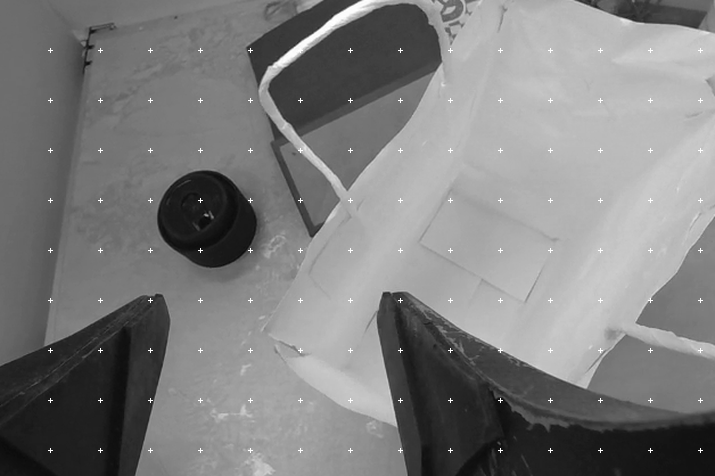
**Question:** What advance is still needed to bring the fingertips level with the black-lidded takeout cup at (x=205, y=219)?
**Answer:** roughly 0.237 meters

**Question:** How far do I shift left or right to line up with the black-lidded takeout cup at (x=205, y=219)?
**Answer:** left 0.084 meters

